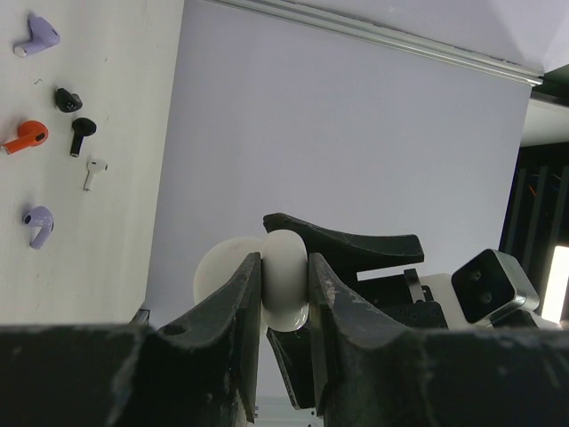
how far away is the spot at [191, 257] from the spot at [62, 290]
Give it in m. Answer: The real-world distance between the spot at [62, 290] and the spot at [191, 257] is approximately 0.505 m.
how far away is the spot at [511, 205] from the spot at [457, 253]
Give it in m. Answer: The real-world distance between the spot at [457, 253] and the spot at [511, 205] is approximately 1.540 m.
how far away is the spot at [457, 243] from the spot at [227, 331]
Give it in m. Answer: The real-world distance between the spot at [227, 331] and the spot at [457, 243] is approximately 0.995 m.
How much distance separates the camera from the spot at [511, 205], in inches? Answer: The camera sees the spot at [511, 205] at a depth of 85.0 in.
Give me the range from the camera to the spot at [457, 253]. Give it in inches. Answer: The distance between the lens and the spot at [457, 253] is 37.2 in.
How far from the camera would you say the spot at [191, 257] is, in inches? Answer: From where the picture was taken, the spot at [191, 257] is about 31.7 in away.
